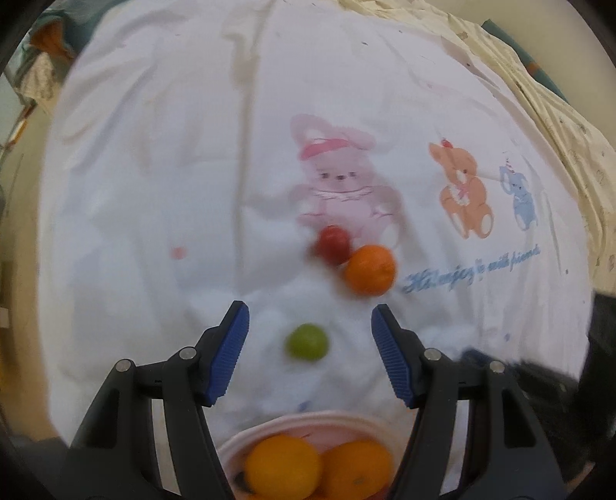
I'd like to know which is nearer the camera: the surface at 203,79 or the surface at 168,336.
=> surface at 168,336
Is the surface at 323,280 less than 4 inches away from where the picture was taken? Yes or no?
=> no
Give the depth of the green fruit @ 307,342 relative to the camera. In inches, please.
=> 6.4
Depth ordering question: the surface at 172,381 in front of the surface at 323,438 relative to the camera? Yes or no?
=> yes
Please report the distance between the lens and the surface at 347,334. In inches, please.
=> 7.5
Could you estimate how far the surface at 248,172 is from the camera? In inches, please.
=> 7.5
